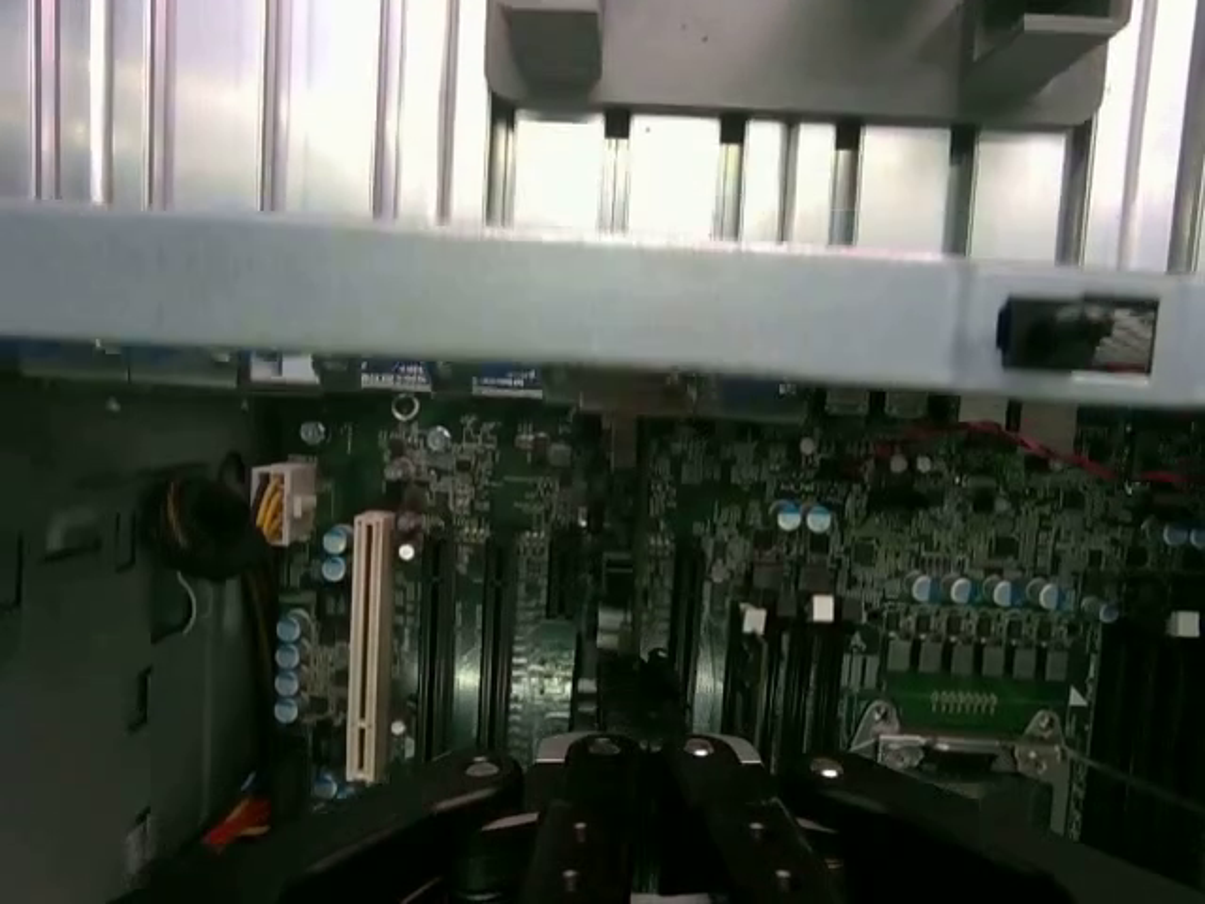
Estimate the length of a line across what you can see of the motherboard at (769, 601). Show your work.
Real span ≈ 27.7 cm
Endpoints: (280, 578), (1125, 618)
Apparent span = √((1125 - 280)² + (618 - 578)²) = 846 px
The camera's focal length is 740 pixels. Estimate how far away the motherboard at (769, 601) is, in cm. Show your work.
Depth = focal length × real span / apparent span = 740 × 27.7 / 846 = 24.2 cm
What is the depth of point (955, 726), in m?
0.244
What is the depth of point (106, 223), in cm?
9.0
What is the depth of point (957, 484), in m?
0.240
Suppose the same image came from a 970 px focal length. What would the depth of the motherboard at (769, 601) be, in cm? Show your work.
Depth = focal length × real span / apparent span = 970 × 27.7 / 846 = 31.8 cm
